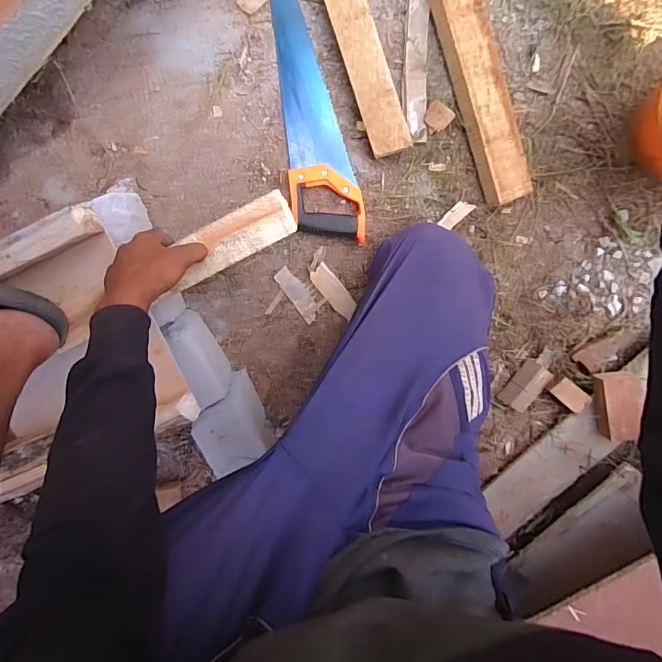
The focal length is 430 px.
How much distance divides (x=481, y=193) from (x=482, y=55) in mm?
200

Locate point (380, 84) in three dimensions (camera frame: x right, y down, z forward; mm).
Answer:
(73, -372, 622)

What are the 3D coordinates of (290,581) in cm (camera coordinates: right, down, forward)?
(-4.0, 23.0, 41.4)

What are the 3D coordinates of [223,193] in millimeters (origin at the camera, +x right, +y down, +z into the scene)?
(-178, -227, 671)

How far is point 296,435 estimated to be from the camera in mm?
473

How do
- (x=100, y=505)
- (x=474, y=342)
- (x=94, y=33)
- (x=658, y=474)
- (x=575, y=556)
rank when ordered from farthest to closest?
(x=575, y=556)
(x=94, y=33)
(x=474, y=342)
(x=658, y=474)
(x=100, y=505)

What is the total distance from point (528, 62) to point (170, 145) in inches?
22.73

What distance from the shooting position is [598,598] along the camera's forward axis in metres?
0.638

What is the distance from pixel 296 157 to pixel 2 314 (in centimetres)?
46.2

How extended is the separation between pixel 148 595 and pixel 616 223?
797 millimetres

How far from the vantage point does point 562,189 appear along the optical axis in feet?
2.319

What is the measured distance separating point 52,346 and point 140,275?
19.3 centimetres

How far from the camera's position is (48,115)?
61.8 cm

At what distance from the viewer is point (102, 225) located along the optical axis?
0.534 meters

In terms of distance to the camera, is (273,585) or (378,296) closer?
(273,585)

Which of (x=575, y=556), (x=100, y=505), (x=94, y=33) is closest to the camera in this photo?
(x=100, y=505)

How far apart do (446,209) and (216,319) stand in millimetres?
428

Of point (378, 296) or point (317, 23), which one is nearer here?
point (378, 296)

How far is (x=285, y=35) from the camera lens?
2.069 feet

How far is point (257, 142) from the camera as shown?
0.658 meters

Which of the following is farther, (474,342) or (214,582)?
(474,342)

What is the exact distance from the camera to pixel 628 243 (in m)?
0.722

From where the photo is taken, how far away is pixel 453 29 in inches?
23.90
